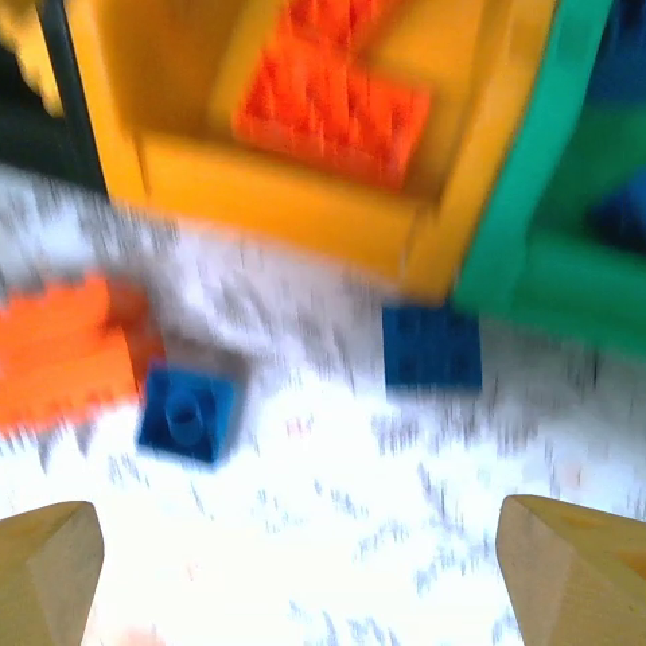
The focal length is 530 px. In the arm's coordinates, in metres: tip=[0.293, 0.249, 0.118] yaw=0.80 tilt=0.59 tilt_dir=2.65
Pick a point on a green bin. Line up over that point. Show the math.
Green bin: pixel (571, 281)
Spot straight below the gripper: (348, 453)
Error right in the picture ≈ 0.068 m
Error up in the picture ≈ 0.052 m
Picture right, in the arm's axes = (cos(yaw), sin(yaw)) = (cos(0.80), sin(0.80)) = (0.697, 0.717)
Picture up, in the arm's axes = (-sin(yaw), cos(yaw)) = (-0.717, 0.697)
Move = error right · picture right + error up · picture up = 0.068 · (0.697, 0.717) + 0.052 · (-0.717, 0.697) = (0.010, 0.085) m
Target = tip + move = (0.293, 0.249) + (0.010, 0.085) = (0.303, 0.334) m
Length of the move = √(0.010² + 0.085²) = 0.086 m
Already lined up (within 0.02 m)? 0.086 ≥ 0.02, so no
